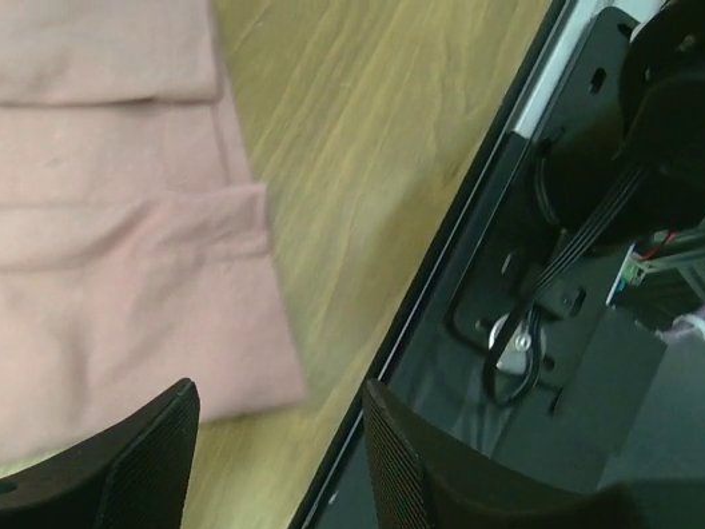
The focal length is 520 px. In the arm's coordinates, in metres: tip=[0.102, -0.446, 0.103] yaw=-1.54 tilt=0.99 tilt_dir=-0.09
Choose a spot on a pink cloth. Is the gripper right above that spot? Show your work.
Pink cloth: pixel (72, 261)
Where the gripper would land: (251, 389)
Gap right in the image: about -0.077 m
Gap up in the image: about 0.055 m
Image right, in the arm's axes = (cos(yaw), sin(yaw)) = (cos(-1.54), sin(-1.54)) = (0.031, -1.000)
Image up, in the arm's axes = (-sin(yaw), cos(yaw)) = (1.000, 0.031)
Move = gap right * image right + gap up * image up = -0.077 * (0.031, -1.000) + 0.055 * (1.000, 0.031) = (0.053, 0.079) m
New position = tip + move = (0.102, -0.446) + (0.053, 0.079) = (0.155, -0.367) m
Distance to move = sqrt(0.053^2 + 0.079^2) = 0.095 m
Lined up (within 0.02 m)? 0.095 >= 0.02, so no
